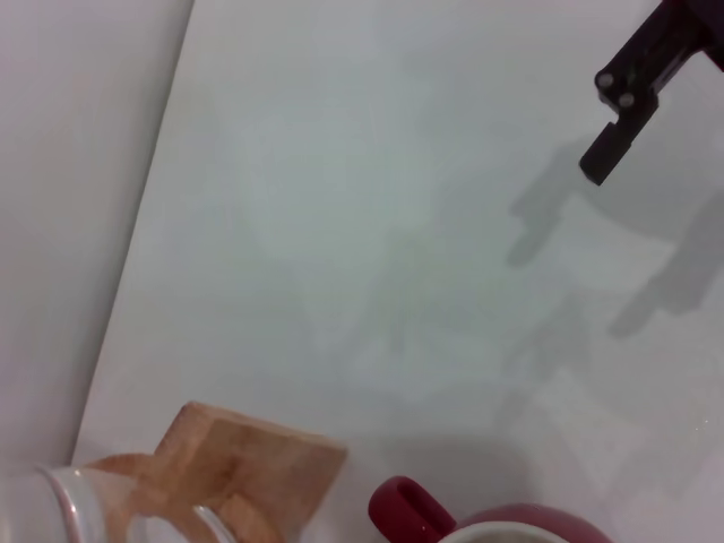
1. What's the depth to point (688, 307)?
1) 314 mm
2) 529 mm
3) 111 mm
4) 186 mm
1
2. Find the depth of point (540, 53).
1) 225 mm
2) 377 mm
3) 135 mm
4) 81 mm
2
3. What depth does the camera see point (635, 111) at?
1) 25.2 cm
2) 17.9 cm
1
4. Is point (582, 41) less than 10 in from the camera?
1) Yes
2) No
2
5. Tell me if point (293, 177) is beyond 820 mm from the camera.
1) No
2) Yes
1
